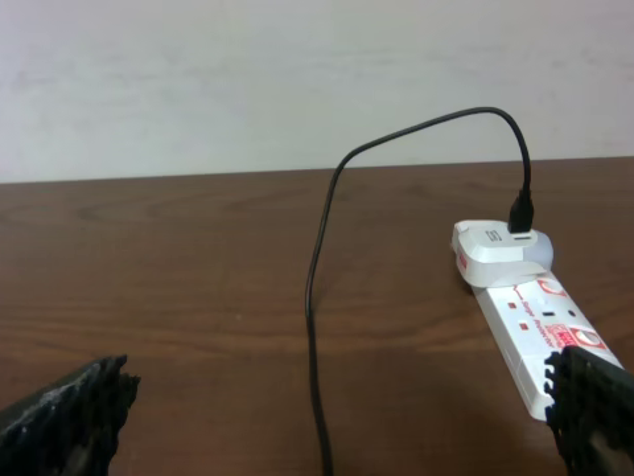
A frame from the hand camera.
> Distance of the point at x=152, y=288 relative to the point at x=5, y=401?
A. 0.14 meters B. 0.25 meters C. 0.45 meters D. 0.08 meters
A
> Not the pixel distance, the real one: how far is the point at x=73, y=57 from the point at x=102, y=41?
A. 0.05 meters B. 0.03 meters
A
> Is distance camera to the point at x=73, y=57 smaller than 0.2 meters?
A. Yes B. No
B
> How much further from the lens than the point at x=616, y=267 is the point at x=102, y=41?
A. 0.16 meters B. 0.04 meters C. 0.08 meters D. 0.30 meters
A
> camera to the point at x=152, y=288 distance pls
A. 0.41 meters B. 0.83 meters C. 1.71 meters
A
